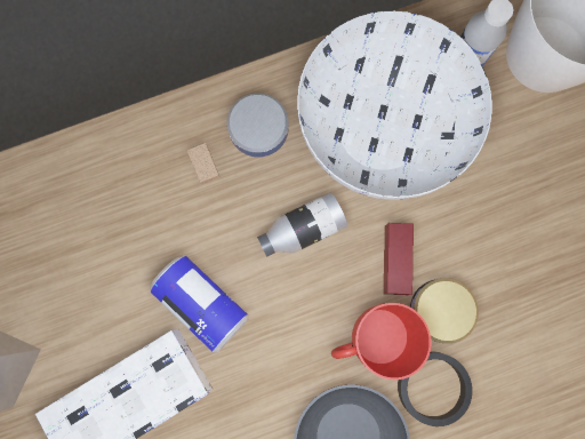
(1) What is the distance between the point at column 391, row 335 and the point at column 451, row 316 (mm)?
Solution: Approx. 85 millimetres
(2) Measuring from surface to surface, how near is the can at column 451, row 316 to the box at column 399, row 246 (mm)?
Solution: Approx. 6 millimetres
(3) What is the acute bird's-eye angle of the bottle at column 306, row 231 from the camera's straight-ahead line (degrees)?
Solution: Approx. 64 deg
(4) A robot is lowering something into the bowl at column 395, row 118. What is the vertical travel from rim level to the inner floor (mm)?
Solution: Approx. 100 millimetres
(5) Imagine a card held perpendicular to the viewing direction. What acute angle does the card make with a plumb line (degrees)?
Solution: Approx. 81 deg
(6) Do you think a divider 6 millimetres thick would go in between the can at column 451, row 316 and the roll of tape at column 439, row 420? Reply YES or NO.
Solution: YES
